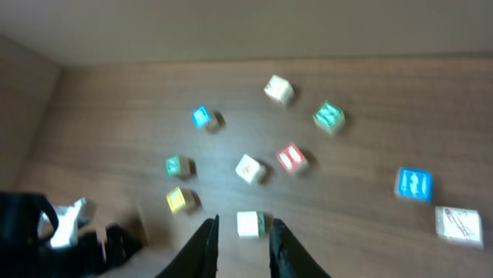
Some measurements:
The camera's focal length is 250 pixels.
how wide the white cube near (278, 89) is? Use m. Around 0.044 metres
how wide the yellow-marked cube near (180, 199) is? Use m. Around 0.038 metres
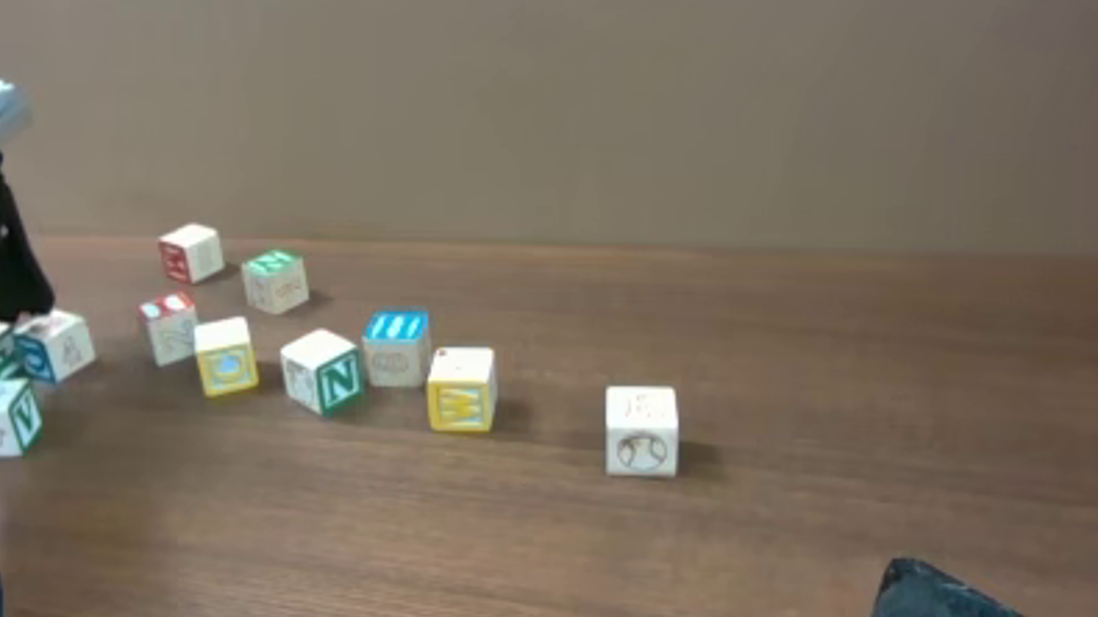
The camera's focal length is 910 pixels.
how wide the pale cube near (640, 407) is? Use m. Around 0.030 metres
